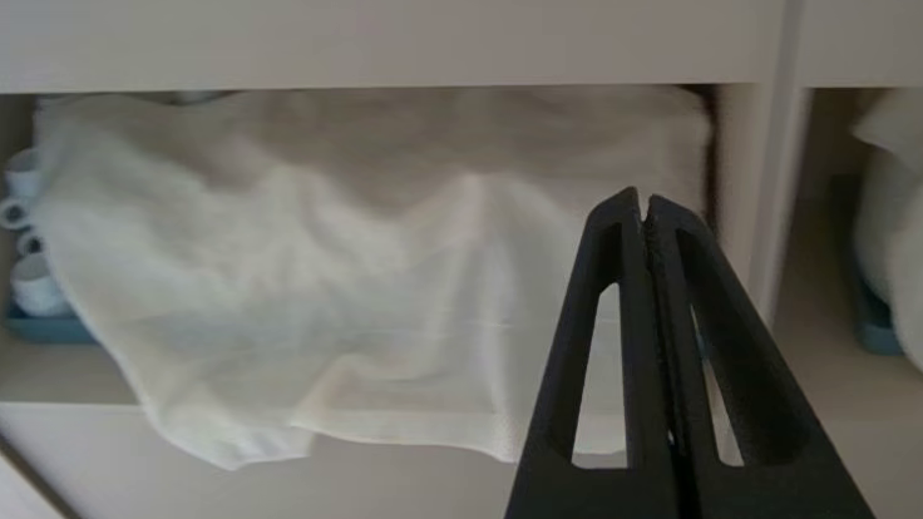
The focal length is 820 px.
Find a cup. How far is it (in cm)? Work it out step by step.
Pixel: (39, 297)
Opposite edges: (20, 260), (49, 316)
Size in the image = sqrt((49 - 20)^2 + (316 - 260)^2) = 63 px
Real size ≈ 7.2 cm
Depth = focal length * real size / size in the image = 820 * 7.2 / 63 = 93.7 cm
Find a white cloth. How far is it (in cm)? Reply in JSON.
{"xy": [312, 241], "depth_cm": 81.9}
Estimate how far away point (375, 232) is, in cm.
80.5
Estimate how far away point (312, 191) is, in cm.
80.2
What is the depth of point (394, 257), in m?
0.816
